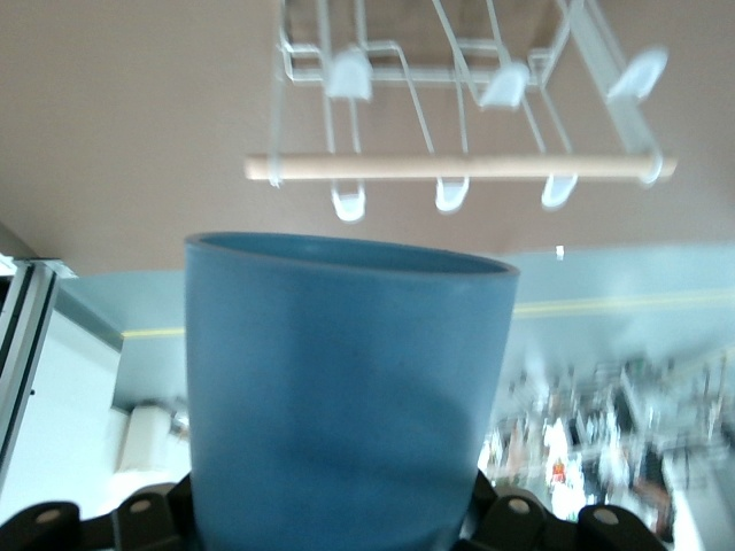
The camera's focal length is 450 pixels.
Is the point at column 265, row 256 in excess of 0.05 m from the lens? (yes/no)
yes
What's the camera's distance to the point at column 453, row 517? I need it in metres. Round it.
approx. 0.10 m
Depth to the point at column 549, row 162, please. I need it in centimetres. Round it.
approx. 26 cm
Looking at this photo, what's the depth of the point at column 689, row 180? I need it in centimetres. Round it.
approx. 56 cm
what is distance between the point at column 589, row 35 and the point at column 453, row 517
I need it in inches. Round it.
approx. 14 in
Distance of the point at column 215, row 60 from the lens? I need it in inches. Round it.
approx. 14 in
